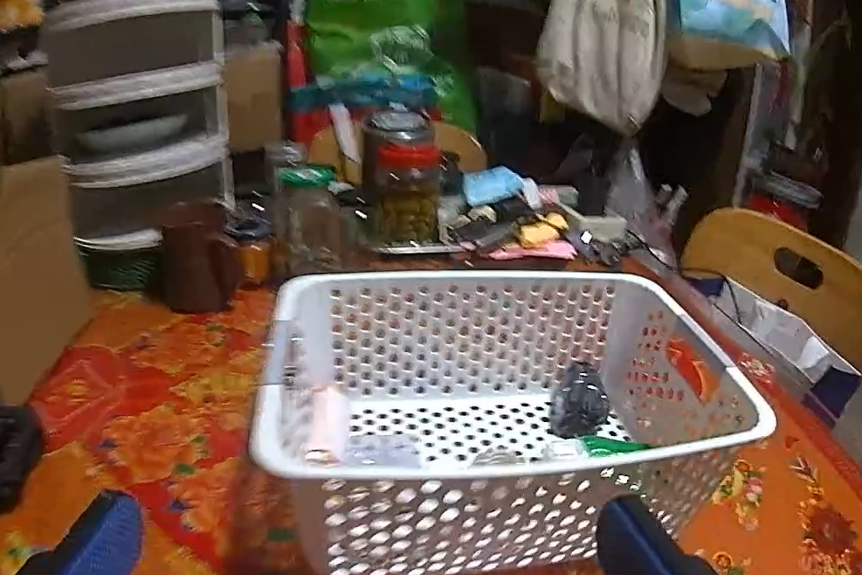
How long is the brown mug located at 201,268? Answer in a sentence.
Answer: It's about 5.1 inches long.
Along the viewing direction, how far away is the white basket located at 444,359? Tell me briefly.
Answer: Around 17.6 inches.
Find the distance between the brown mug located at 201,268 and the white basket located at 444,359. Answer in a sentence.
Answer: The distance is about 11.8 inches.
